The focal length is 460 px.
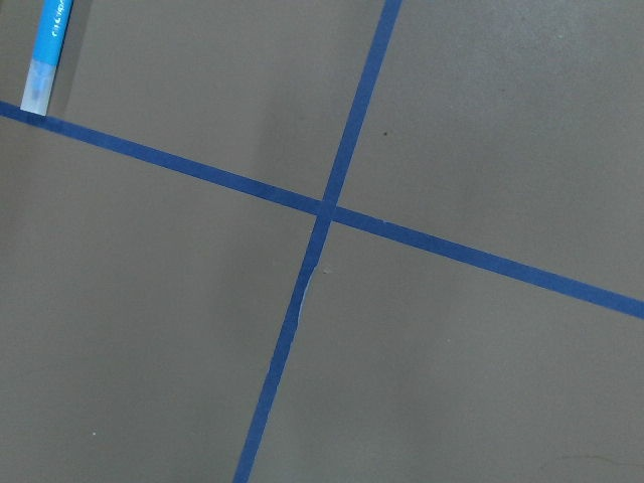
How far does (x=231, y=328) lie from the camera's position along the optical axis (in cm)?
31.3

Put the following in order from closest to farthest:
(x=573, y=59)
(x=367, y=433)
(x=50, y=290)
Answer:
(x=573, y=59) → (x=367, y=433) → (x=50, y=290)

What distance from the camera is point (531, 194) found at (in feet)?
0.921

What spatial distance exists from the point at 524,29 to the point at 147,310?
30.2 centimetres

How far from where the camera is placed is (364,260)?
29.8 centimetres

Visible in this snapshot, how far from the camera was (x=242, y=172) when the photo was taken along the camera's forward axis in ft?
1.007

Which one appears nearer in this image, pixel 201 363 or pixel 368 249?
pixel 368 249

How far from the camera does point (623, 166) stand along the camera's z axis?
272mm

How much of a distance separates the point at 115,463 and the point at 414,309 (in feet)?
0.788

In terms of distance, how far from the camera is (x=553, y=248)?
280 mm

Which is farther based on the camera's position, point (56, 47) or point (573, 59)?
point (56, 47)

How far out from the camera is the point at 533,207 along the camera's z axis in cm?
28.1

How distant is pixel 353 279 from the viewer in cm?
29.9

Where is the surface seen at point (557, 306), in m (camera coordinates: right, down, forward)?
(0.143, 0.040, 0.282)

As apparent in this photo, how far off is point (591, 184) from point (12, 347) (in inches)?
16.07

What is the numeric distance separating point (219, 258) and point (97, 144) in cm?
11.8

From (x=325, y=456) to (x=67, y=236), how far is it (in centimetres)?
23.4

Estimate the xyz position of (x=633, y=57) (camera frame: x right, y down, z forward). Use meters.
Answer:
(0.181, -0.106, 0.268)

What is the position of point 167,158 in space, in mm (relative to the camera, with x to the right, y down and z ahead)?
(-105, -55, 314)

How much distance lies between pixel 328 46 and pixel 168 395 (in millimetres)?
258

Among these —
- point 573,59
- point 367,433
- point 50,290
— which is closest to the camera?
point 573,59

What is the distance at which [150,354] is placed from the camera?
1.060 ft
